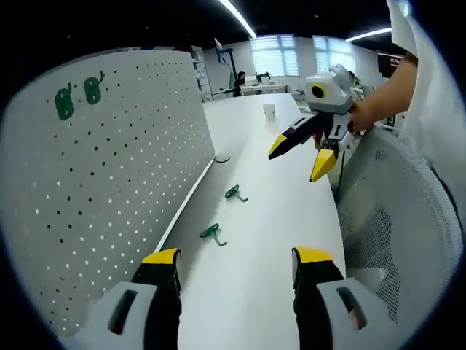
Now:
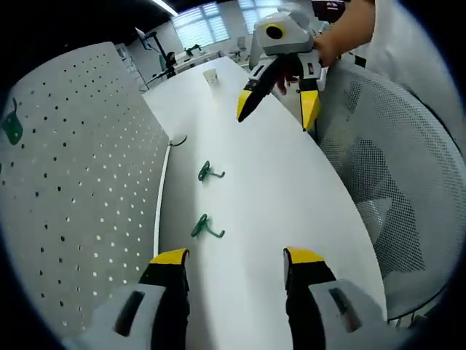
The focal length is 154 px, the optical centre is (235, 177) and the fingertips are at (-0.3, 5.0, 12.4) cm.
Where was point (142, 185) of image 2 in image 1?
[172, 190]
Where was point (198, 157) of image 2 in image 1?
[232, 178]
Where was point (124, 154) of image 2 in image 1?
[167, 158]
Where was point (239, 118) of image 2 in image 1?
[269, 156]
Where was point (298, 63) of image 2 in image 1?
[331, 123]
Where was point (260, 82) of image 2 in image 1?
[295, 132]
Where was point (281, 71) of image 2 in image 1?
[317, 126]
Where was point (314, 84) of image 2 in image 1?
[335, 145]
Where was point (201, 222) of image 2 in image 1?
[212, 229]
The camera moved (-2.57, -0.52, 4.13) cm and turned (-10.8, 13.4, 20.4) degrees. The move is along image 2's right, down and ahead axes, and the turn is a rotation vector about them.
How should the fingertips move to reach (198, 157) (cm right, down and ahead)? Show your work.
Same point in image 1: (232, 178)
Lens distortion: small
Corrected for the turn = (232, 178) rotated by (10.8, -13.4, -20.4) degrees = (191, 156)
Parallax in x = 191 - 198 = -7 px, too small to triangulate
Depth ≈ 35.6 cm
Right of the camera ≈ -8.7 cm
Down from the camera ≈ -4.9 cm
Offset = (right, down, depth) - fingertips = (-8.7, -4.9, 35.6) - (-0.3, 5.0, 12.4) = (-8.4, -9.9, 23.2) cm
Between the fingers? no
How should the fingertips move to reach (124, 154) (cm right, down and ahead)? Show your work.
Same point in image 1: (167, 158)
Lens distortion: too large to triangulate
Depth ≈ 22.7 cm
Right of the camera ≈ -20.4 cm
Down from the camera ≈ -4.2 cm
Offset = (right, down, depth) - fingertips = (-20.4, -4.2, 22.7) - (-0.3, 5.0, 12.4) = (-20.1, -9.2, 10.3) cm
Between the fingers? no
